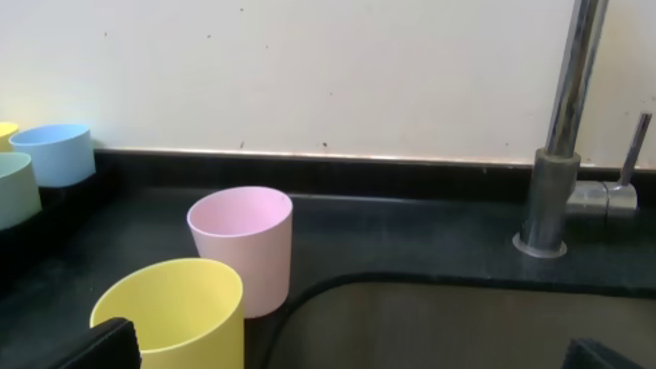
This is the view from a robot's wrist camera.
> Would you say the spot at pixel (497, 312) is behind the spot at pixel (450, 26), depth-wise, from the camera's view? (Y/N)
N
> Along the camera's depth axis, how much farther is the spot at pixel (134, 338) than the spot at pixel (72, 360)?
Looks like 20 mm.
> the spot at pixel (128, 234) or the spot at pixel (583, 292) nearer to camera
I'd say the spot at pixel (583, 292).
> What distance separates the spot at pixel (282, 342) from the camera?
322 mm, roughly.
